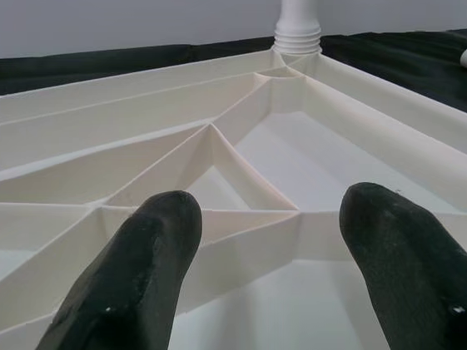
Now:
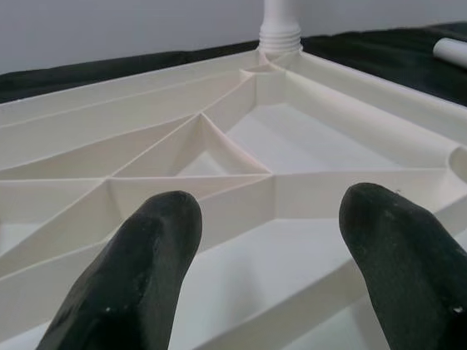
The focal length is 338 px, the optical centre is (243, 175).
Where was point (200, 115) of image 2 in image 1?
[209, 126]
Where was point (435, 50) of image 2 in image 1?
[463, 59]
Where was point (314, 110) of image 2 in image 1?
[336, 123]
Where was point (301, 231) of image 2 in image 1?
[327, 277]
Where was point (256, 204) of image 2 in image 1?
[276, 245]
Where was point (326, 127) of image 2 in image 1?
[349, 143]
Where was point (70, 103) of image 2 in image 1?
[61, 102]
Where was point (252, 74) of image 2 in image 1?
[268, 78]
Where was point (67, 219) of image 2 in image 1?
[47, 258]
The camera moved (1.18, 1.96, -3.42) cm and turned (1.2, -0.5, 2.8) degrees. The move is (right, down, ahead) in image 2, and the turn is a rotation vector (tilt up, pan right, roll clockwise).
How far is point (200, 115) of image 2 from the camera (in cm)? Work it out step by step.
Same point in image 1: (209, 126)
Lens distortion: small
Corrected for the turn = (209, 126) rotated by (-1.2, 0.5, -2.8) degrees = (210, 135)
Disparity in y = 135 − 115 = 20 px
Pixels from centre = 135 − 175 = -40 px
Depth = (focal length × move down − pixels from centre × move ahead) / disparity = (338 × 1.96 − (-40) × (-3.42)) / 20 = (662.48 − 136.8) / 20 = 525.68 / 20 = 26.3 cm
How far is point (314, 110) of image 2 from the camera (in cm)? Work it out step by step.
Same point in image 1: (336, 123)
Lens distortion: small
Corrected for the turn = (336, 123) rotated by (-1.2, 0.5, -2.8) degrees = (336, 126)
Disparity in x = 336 − 314 = 22 px
Pixels from centre = 336 − 243 = 93 px
Depth = (focal length × move right − pixels from centre × move ahead) / disparity = (338 × 1.18 − 93 × (-3.42)) / 22 = (398.84 − (-318.06)) / 22 = 716.9 / 22 = 32.6 cm
